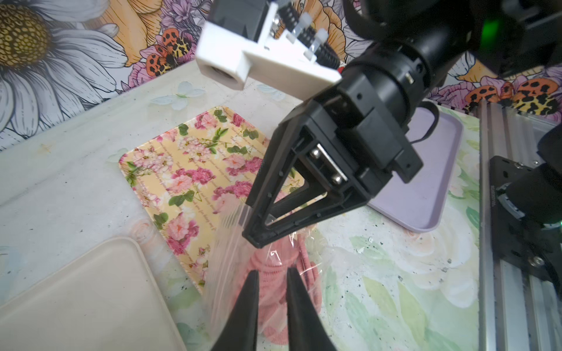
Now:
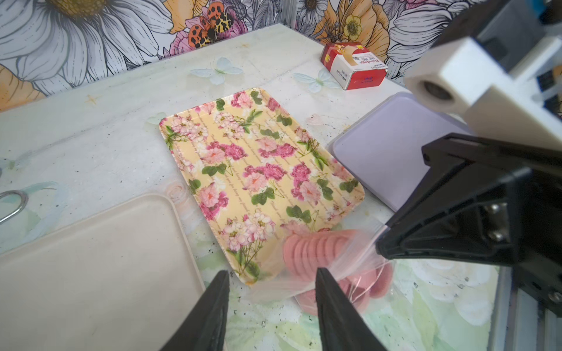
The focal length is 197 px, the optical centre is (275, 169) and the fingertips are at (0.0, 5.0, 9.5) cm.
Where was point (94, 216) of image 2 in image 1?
[52, 275]
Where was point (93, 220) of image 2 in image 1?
[50, 280]
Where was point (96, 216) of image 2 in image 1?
[54, 274]
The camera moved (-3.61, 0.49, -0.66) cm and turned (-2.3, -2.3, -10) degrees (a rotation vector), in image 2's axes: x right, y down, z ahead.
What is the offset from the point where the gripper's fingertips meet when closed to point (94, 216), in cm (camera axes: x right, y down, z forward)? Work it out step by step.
Match in image 1: (52, 275)
Lens distortion: small
With the camera's turn undone = (52, 275) rotated by (2.3, 2.3, 10) degrees = (59, 224)
Shift in x = 59 - 94 = -35 px
Pixels from centre = 59 - 275 = -216 px
Depth = (focal length * move right - pixels from centre * move ahead) / shift = (197 * (-3.61) - (-216) * (-0.66)) / (-35) = (-711.17 - 142.56) / (-35) = -853.73 / (-35) = 24.4 cm
Right of the camera: about -22.4 cm
Down from the camera: about 5.4 cm
Offset = (right, down, depth) - fingertips = (-22.4, 5.4, 24.4) - (0.0, 5.0, 9.5) = (-22.4, 0.4, 14.9) cm
Between the fingers? no
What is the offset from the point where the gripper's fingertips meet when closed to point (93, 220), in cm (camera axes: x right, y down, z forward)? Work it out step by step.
Match in image 1: (50, 280)
Lens distortion: small
With the camera's turn undone = (50, 280) rotated by (2.3, 2.3, 10) degrees = (57, 228)
Shift in x = 57 - 93 = -36 px
Pixels from centre = 57 - 275 = -218 px
Depth = (focal length * move right - pixels from centre * move ahead) / shift = (197 * (-3.61) - (-218) * (-0.66)) / (-36) = (-711.17 - 143.88) / (-36) = -855.05 / (-36) = 23.8 cm
Right of the camera: about -22.0 cm
Down from the camera: about 5.8 cm
Offset = (right, down, depth) - fingertips = (-22.0, 5.8, 23.8) - (0.0, 5.0, 9.5) = (-22.0, 0.8, 14.3) cm
Between the fingers? no
